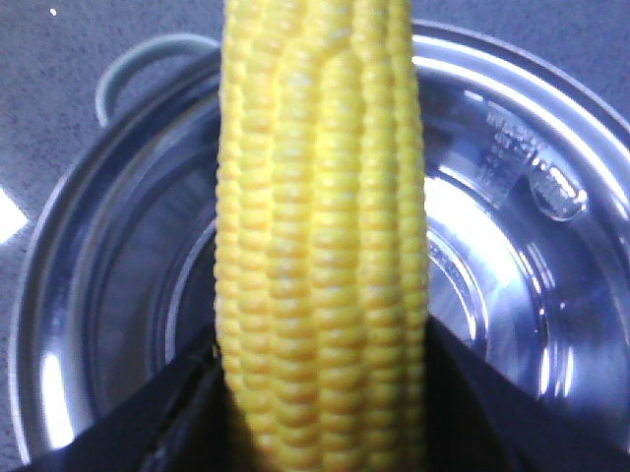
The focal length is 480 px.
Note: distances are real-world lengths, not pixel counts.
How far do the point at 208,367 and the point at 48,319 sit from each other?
10.2 centimetres

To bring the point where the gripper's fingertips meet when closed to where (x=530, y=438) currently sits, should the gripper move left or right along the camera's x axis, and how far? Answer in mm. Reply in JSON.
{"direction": "right", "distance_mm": 27}

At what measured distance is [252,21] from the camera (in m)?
0.09

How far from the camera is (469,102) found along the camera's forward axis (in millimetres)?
219

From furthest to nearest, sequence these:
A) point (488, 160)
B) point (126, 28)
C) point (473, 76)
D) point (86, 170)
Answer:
point (126, 28), point (488, 160), point (473, 76), point (86, 170)

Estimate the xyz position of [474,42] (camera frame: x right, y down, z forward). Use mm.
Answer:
(70, -78, 210)

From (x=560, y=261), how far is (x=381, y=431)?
0.542 ft

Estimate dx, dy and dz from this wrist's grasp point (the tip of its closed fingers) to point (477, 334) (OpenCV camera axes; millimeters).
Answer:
(85, 26, 141)

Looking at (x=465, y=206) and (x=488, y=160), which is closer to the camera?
(x=488, y=160)

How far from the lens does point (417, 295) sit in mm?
89

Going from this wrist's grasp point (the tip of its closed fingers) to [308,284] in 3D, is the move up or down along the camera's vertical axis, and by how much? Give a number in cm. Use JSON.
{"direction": "up", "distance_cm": 2.2}

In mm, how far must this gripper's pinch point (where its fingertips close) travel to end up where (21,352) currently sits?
107

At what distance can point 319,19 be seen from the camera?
88 millimetres

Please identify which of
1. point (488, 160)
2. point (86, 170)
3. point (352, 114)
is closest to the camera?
point (352, 114)

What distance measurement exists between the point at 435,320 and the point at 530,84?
0.446 feet

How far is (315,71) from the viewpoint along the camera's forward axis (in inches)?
3.37

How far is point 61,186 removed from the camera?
0.611ft

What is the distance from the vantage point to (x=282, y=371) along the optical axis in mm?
84

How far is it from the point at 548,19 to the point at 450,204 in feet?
0.76

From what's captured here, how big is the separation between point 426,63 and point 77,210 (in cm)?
15.8

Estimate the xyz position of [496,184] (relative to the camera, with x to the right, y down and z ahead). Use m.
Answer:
(0.090, -0.020, 0.237)

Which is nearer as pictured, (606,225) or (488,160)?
(606,225)

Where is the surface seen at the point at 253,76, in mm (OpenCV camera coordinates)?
(-11, -27, 90)

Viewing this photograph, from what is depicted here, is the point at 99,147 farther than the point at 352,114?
Yes

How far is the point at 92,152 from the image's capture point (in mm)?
192

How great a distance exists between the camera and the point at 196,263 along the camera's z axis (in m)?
0.26

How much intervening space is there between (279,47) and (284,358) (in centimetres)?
5.6
